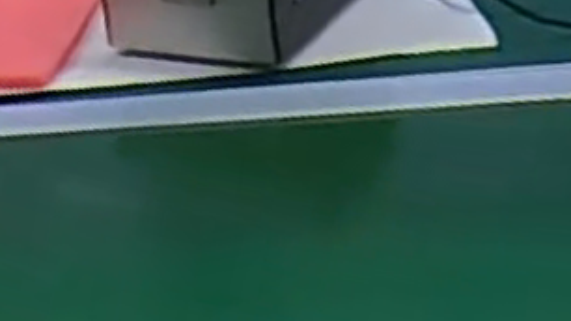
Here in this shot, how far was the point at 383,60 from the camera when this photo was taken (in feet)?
2.736

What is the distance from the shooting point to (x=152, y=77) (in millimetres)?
861

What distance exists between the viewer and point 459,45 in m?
0.836

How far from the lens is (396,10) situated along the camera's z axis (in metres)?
0.876

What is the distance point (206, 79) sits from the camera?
2.831ft

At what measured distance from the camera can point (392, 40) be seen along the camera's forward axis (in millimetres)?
839
